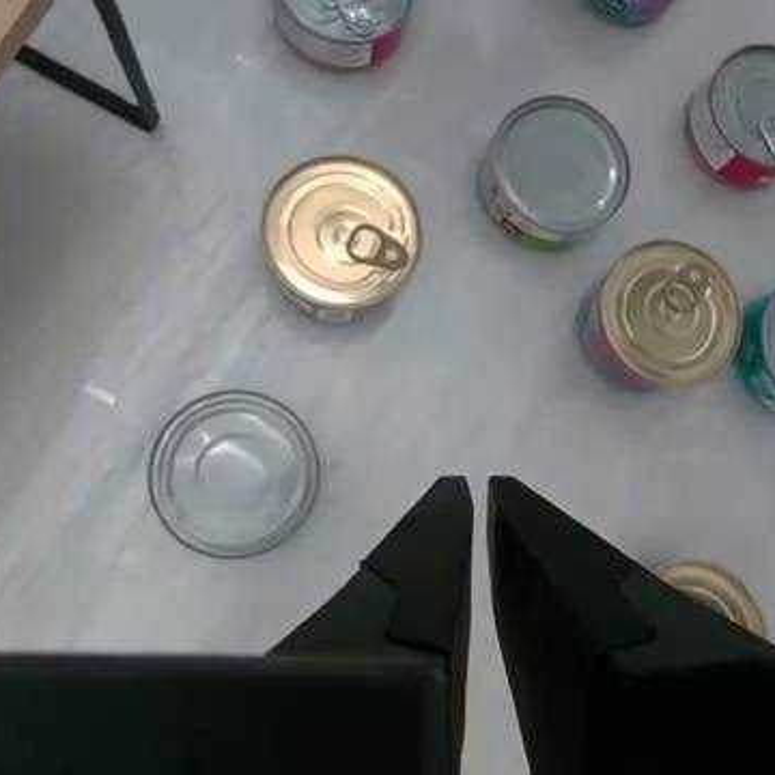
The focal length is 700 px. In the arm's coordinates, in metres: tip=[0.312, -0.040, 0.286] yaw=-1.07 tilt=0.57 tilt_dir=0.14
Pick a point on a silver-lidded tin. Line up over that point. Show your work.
Silver-lidded tin: at (554, 168)
Spot straight below the gripper: (311, 523)
Gap right in the image ≈ 0.134 m
Gap up in the image ≈ 0.206 m
Image right, in the arm's axes = (cos(yaw), sin(yaw)) = (cos(-1.07), sin(-1.07)) = (0.480, -0.877)
Image up, in the arm's axes = (-sin(yaw), cos(yaw)) = (0.877, 0.480)
Move = gap right · image right + gap up · image up = 0.134 · (0.480, -0.877) + 0.206 · (0.877, 0.480) = (0.245, -0.019) m
Target = tip + move = (0.312, -0.040) + (0.245, -0.019) = (0.557, -0.059) m
Length of the move = √(0.245² + (-0.019)²) = 0.246 m
Lined up to begin with (within 0.02 m)? 0.246 ≥ 0.02, so no
